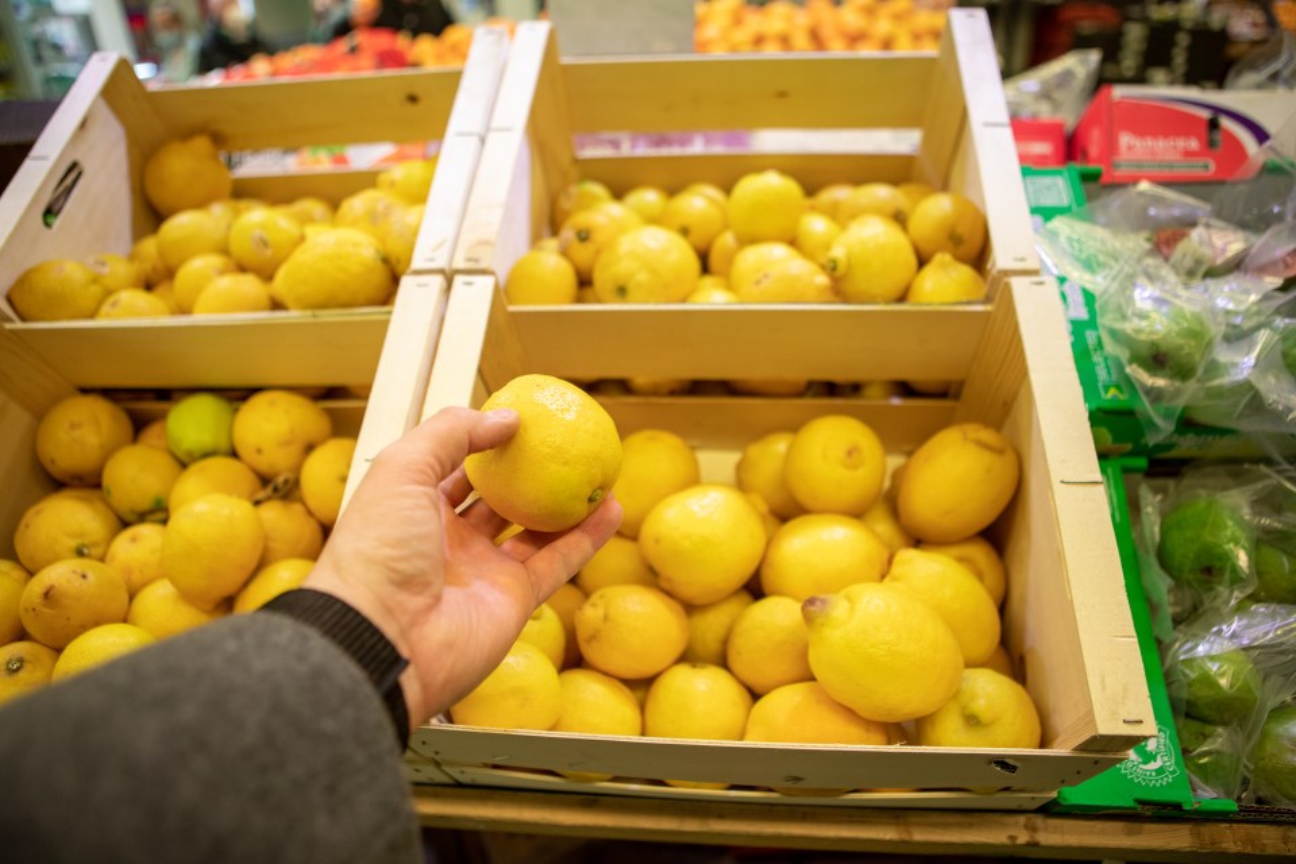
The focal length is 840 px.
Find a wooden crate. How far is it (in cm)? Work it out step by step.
Position in the image: (1029, 535)
Edge pixels: (375, 394), (1126, 610)
Size in the image = √((1126 - 375)² + (610 - 394)²) = 781 px
Actual size ≈ 44.2 cm
Distance = focal length · actual size / size in the image = 840 · 44.2 / 781 = 47.5 cm
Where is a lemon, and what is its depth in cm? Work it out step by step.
Position in the image: (882, 652)
Edge pixels: (802, 606), (955, 693)
Size in the image = √((955 - 802)² + (693 - 606)²) = 176 px
Actual size ≈ 8.8 cm
Distance = focal length · actual size / size in the image = 840 · 8.8 / 176 = 42.0 cm
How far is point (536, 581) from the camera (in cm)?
41.5
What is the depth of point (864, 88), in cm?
73.5
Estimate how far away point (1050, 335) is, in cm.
49.0
